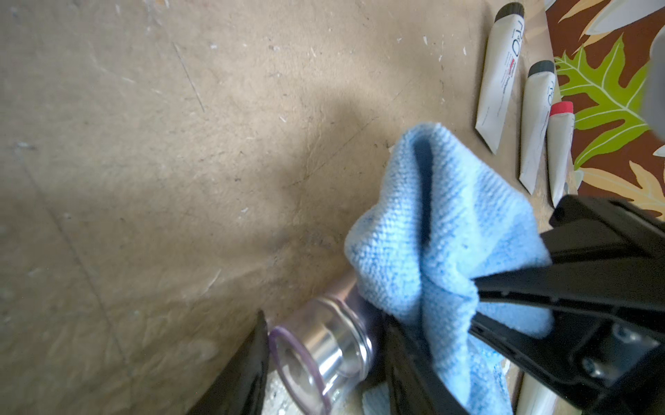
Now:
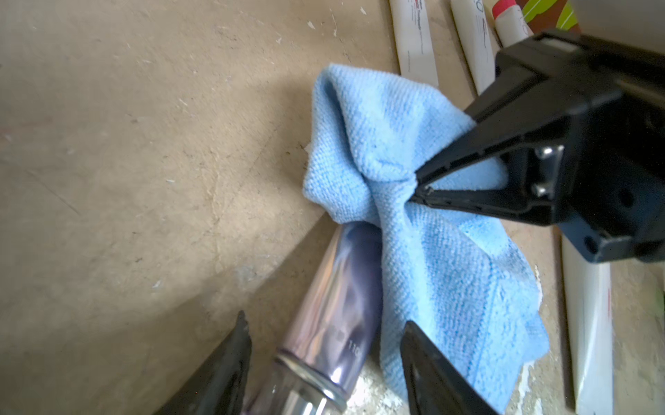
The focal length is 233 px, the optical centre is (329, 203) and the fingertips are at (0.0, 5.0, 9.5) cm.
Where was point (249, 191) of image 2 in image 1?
[338, 163]
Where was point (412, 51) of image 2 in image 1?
[491, 109]
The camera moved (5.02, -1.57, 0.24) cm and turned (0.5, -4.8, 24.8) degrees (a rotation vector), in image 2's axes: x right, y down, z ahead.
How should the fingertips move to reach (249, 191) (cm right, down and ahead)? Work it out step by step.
In image 1: (338, 163)
Lens distortion: small
Corrected for the turn = (338, 163) rotated by (-0.5, 4.8, -24.8) degrees = (340, 161)
Parallax in x = 340 - 249 = 91 px
Pixels from centre = 340 - 329 = 11 px
Depth = (focal length * move right - pixels from centre * move ahead) / parallax = (233 * 5.02 - 11 * 0.24) / 91 = (1169.66 - 2.64) / 91 = 1167.02 / 91 = 12.8 cm
Right of the camera = (x - centre x) * depth / focal length = (249 - 329) * 12.8 / 233 = -4.4 cm
Down from the camera = (y - centre y) * depth / focal length = (191 - 203) * 12.8 / 233 = -0.7 cm
Offset = (right, down, depth) - fingertips = (-4.4, -0.7, 12.8) - (0.0, 5.0, 9.5) = (-4.4, -5.7, 3.3) cm
Between the fingers? no
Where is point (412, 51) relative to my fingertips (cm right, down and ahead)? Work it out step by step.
In image 1: (491, 109)
Lens distortion: small
Corrected for the turn = (491, 109) rotated by (-0.5, 4.8, -24.8) degrees = (462, 40)
Parallax in x = 462 - 412 = 50 px
Pixels from centre = 462 - 329 = 133 px
Depth = (focal length * move right - pixels from centre * move ahead) / parallax = (233 * 5.02 - 133 * 0.24) / 50 = (1169.66 - 31.92) / 50 = 1137.74 / 50 = 22.8 cm
Right of the camera: about 8.1 cm
Down from the camera: about -14.0 cm
Offset = (right, down, depth) - fingertips = (8.1, -14.0, 22.8) - (0.0, 5.0, 9.5) = (8.1, -19.0, 13.3) cm
Between the fingers? no
